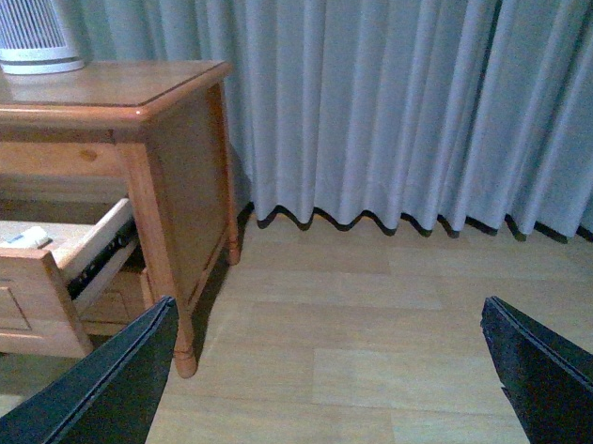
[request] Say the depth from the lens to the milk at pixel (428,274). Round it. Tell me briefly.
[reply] I don't see the milk anywhere in the frame.
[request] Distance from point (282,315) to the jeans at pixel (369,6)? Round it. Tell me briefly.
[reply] The camera can't see the jeans from here.
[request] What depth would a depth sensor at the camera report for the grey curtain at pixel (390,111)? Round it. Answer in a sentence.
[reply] In camera coordinates, the grey curtain at pixel (390,111) has a depth of 0.96 meters.
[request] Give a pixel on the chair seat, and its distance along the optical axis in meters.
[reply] I can't answer that: there isn't a chair seat in the photo.
